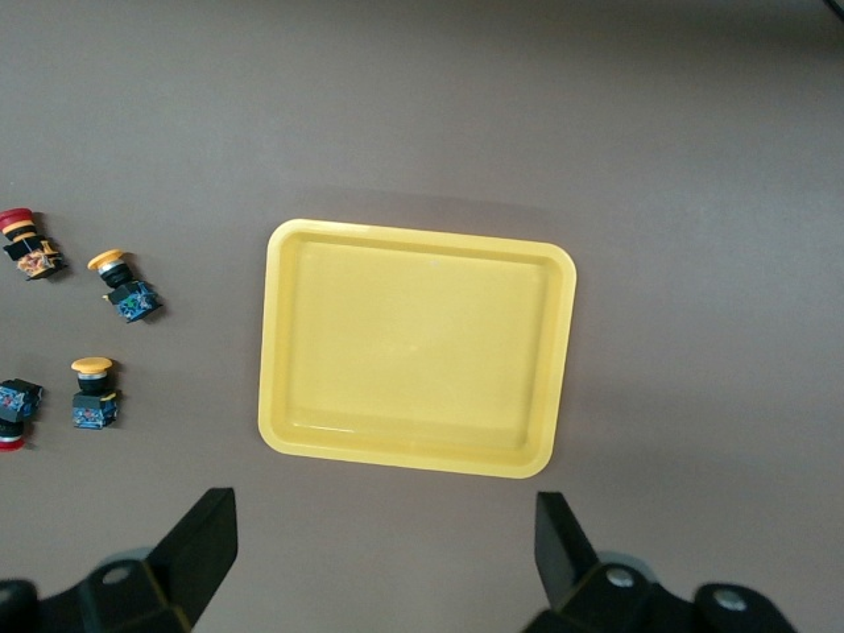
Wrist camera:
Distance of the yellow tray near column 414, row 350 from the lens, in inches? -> 23 inches
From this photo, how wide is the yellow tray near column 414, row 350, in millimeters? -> 335 millimeters
